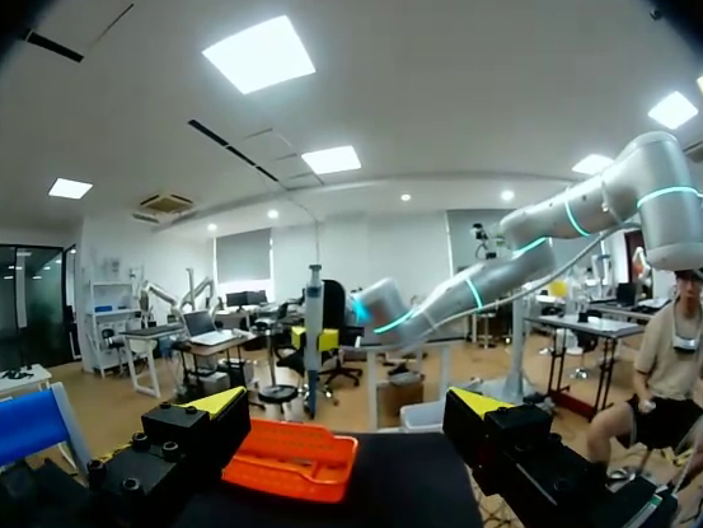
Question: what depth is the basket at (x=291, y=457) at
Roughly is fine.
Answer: ~18 inches

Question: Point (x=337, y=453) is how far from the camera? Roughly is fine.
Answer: ~18 inches

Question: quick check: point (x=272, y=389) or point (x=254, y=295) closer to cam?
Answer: Point (x=272, y=389)

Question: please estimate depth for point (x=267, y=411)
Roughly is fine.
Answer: ~84 inches

